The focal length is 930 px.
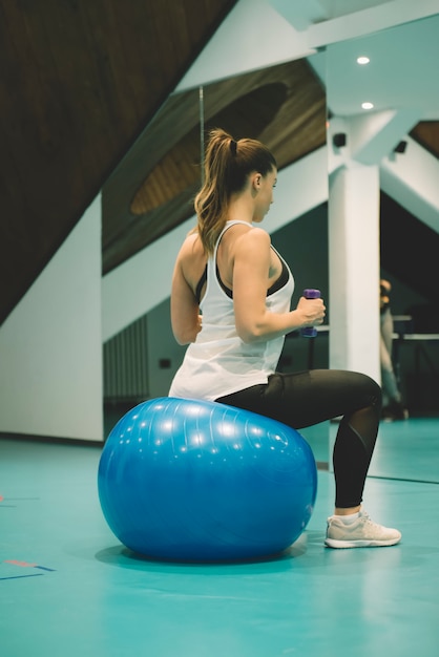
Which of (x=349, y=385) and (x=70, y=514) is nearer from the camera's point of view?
(x=349, y=385)

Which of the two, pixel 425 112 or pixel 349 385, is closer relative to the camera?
pixel 349 385

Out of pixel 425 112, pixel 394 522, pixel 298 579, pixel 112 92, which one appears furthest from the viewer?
pixel 112 92

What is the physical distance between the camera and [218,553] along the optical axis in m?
3.17

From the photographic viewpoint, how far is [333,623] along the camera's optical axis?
7.95ft

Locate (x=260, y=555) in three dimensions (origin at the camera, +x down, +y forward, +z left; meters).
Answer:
(0.80, 3.26, -0.15)

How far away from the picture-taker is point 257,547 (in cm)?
318

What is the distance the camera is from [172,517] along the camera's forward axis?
3.10m

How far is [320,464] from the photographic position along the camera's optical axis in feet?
19.5

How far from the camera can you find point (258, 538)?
3150 mm

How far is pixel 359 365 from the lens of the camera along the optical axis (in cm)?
596

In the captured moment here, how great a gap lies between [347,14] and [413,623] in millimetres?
4078

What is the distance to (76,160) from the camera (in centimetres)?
741

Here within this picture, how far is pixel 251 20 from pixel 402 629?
496 cm

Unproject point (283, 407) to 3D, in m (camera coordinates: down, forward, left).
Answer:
(0.28, 3.28, -0.22)

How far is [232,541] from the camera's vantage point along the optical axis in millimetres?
3127

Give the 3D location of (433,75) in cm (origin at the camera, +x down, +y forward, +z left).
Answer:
(-143, 524, -120)

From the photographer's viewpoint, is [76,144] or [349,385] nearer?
[349,385]

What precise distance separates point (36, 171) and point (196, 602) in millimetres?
5528

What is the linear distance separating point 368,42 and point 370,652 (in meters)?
4.10

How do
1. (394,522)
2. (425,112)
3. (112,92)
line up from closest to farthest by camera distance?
(394,522) < (425,112) < (112,92)

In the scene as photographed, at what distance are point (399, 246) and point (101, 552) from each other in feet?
10.6

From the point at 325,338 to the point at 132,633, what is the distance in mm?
3833
